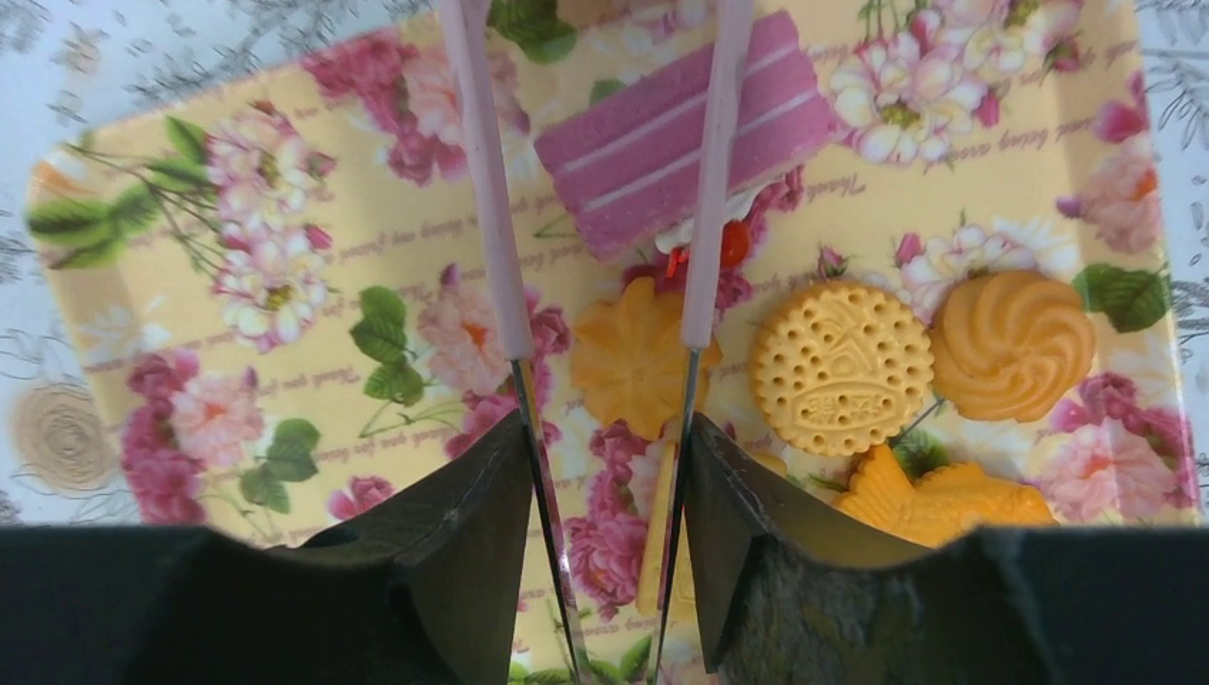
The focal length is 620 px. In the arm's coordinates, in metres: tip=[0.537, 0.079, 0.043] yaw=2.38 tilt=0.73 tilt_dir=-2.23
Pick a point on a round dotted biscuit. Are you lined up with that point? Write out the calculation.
Round dotted biscuit: pixel (841, 357)
Where the gripper would land, going straight down: (616, 401)
Gap right in the image ≈ 0.060 m
Gap up in the image ≈ 0.014 m
Image right, in the arm's axes = (cos(yaw), sin(yaw)) = (cos(2.38), sin(2.38)) = (-0.724, 0.690)
Image up, in the arm's axes = (-sin(yaw), cos(yaw)) = (-0.690, -0.724)
Move = gap right × image right + gap up × image up = 0.060 × (-0.724, 0.690) + 0.014 × (-0.690, -0.724) = (-0.053, 0.031) m
New position = tip + move = (0.537, 0.079) + (-0.053, 0.031) = (0.484, 0.110) m
Length of the move = √((-0.053)² + 0.031²) = 0.061 m
Lined up (within 0.02 m)? 0.061 ≥ 0.02, so no
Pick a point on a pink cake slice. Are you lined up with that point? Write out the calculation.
Pink cake slice: pixel (619, 156)
Where the gripper would land, going straight down: (616, 401)
Gap right in the image ≈ 0.003 m
Gap up in the image ≈ 0.064 m
Image right, in the arm's axes = (cos(yaw), sin(yaw)) = (cos(2.38), sin(2.38)) = (-0.724, 0.690)
Image up, in the arm's axes = (-sin(yaw), cos(yaw)) = (-0.690, -0.724)
Move = gap right × image right + gap up × image up = 0.003 × (-0.724, 0.690) + 0.064 × (-0.690, -0.724) = (-0.046, -0.044) m
New position = tip + move = (0.537, 0.079) + (-0.046, -0.044) = (0.491, 0.035) m
Length of the move = √((-0.046)² + (-0.044)²) = 0.064 m
Lined up (within 0.02 m)? 0.064 ≥ 0.02, so no
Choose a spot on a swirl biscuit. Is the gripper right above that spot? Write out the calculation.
Swirl biscuit: pixel (1014, 334)
Where the gripper would land, going straight down: (616, 401)
Gap right in the image ≈ 0.102 m
Gap up in the image ≈ 0.020 m
Image right, in the arm's axes = (cos(yaw), sin(yaw)) = (cos(2.38), sin(2.38)) = (-0.724, 0.690)
Image up, in the arm's axes = (-sin(yaw), cos(yaw)) = (-0.690, -0.724)
Move = gap right × image right + gap up × image up = 0.102 × (-0.724, 0.690) + 0.020 × (-0.690, -0.724) = (-0.088, 0.056) m
New position = tip + move = (0.537, 0.079) + (-0.088, 0.056) = (0.449, 0.135) m
Length of the move = √((-0.088)² + 0.056²) = 0.104 m
Lined up (within 0.02 m)? 0.104 ≥ 0.02, so no
